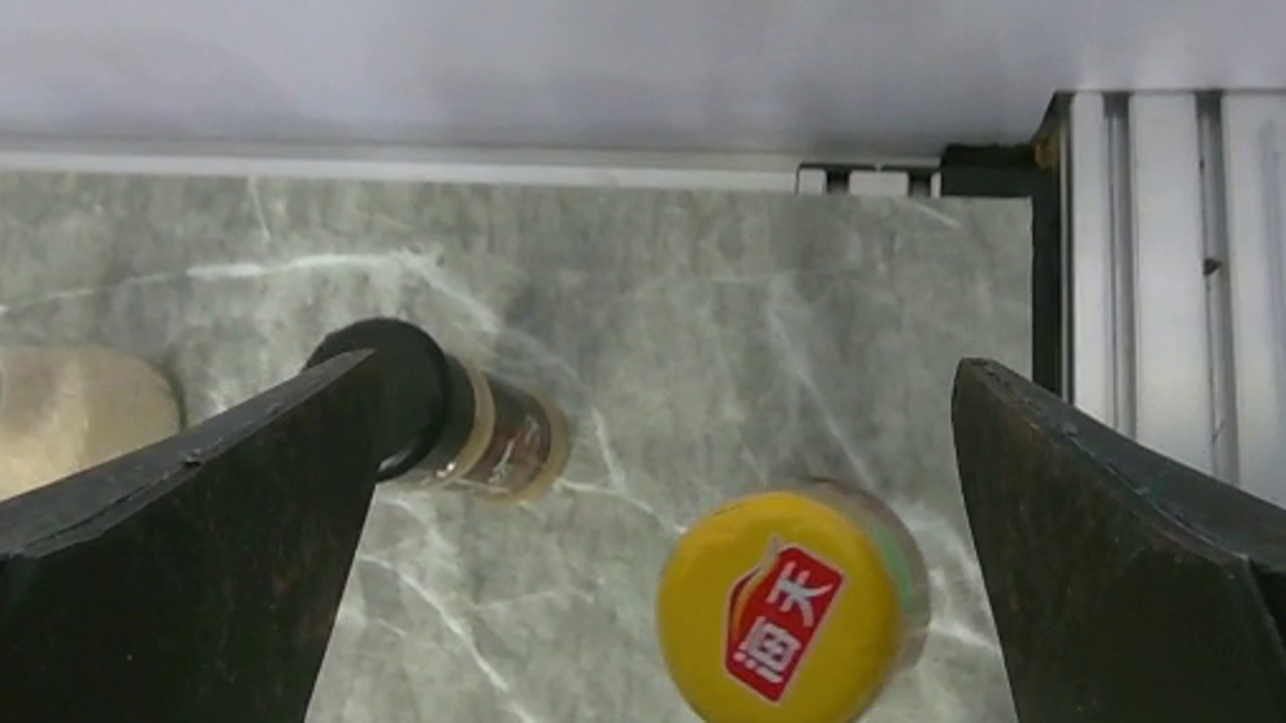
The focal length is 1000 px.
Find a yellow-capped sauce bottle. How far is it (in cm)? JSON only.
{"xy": [795, 610], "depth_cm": 12.5}
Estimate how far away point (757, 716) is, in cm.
12.5
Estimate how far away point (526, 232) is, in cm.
36.3
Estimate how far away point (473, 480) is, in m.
0.279
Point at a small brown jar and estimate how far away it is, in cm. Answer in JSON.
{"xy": [462, 429], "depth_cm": 25.3}
